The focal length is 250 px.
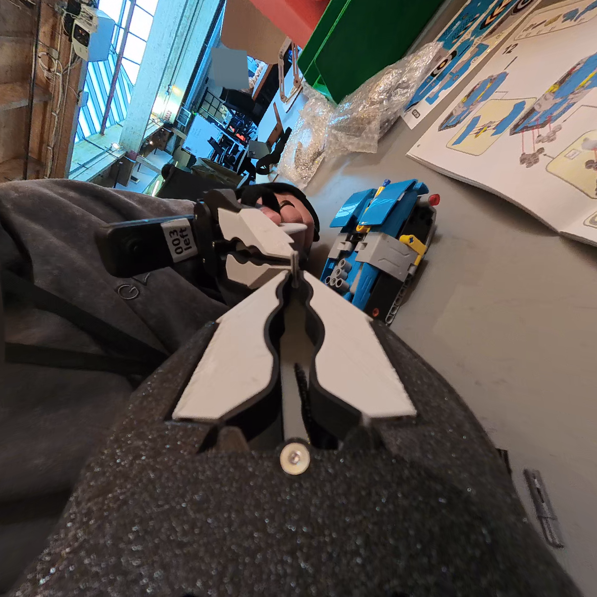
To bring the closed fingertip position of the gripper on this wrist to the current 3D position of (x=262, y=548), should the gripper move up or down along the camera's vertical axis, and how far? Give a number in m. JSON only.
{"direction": "down", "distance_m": 0.055}

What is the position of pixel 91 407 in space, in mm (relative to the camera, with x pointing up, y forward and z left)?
(-100, 230, 190)

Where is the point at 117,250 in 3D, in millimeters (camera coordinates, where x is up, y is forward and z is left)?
(39, 203, 146)

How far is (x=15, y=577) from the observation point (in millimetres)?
171

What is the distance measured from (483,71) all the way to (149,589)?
362mm

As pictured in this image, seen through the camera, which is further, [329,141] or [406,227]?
[329,141]

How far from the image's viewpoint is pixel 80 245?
296 millimetres

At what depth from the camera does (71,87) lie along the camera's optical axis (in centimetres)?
398.3

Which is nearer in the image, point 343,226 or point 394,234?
point 394,234

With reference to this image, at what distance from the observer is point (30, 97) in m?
3.591

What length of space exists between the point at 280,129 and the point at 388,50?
77.4cm

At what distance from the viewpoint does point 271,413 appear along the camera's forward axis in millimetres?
74

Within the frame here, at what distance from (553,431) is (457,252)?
11.5cm

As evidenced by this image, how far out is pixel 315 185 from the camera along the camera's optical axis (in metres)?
0.445

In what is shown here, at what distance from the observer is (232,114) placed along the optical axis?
16.330 feet

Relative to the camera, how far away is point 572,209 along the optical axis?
131 millimetres

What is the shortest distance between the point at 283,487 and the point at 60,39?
6.000 m

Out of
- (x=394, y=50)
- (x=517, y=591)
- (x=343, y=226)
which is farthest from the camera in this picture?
(x=394, y=50)

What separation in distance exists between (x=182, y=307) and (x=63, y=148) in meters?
6.348

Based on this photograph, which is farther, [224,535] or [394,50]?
[394,50]

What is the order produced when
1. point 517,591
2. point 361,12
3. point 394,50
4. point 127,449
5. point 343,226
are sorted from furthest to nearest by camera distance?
point 394,50 → point 361,12 → point 343,226 → point 127,449 → point 517,591

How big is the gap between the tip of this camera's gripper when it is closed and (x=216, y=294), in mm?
292

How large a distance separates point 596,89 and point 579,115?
0.014 meters

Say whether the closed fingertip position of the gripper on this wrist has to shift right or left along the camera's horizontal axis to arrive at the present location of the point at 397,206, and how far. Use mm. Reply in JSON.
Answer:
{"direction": "right", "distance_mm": 72}

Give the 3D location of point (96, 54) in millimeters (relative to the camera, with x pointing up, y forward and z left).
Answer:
(3283, 3366, 2718)

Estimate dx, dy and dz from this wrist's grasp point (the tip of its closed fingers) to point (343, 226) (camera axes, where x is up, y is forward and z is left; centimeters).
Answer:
(4.4, 5.3, -3.8)

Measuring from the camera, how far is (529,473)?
108 mm
